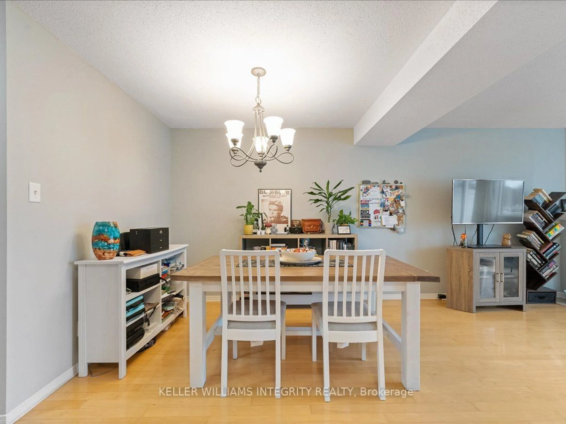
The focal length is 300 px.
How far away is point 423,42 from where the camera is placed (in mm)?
2113

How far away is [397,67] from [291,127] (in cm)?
191

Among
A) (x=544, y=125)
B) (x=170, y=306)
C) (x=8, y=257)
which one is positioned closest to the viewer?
(x=8, y=257)

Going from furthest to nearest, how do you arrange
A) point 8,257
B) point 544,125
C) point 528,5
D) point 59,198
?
1. point 544,125
2. point 59,198
3. point 8,257
4. point 528,5

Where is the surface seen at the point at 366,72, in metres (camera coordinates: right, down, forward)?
(0.73, -1.22, 2.59)

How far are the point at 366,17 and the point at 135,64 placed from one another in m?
1.84

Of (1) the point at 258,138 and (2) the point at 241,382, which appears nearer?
(2) the point at 241,382

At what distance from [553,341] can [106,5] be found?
4.45m

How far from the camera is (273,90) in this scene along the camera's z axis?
9.82 ft

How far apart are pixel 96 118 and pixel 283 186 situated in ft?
7.80

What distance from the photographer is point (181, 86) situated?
2895 millimetres

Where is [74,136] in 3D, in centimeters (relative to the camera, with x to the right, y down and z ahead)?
(-158, -57, 227)

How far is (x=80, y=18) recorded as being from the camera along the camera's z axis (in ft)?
6.21

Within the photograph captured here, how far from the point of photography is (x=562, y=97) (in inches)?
123

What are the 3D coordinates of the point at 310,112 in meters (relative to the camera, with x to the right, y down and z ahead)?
(0.34, -1.22, 3.62)

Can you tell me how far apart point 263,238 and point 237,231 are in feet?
1.59

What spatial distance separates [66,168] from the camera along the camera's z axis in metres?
2.18

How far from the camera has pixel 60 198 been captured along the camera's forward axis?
6.90 ft

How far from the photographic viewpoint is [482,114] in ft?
11.9

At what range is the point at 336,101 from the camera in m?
3.27

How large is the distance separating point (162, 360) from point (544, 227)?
15.7 feet

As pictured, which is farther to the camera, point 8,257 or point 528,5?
point 8,257

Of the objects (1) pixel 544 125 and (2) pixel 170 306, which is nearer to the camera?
(2) pixel 170 306
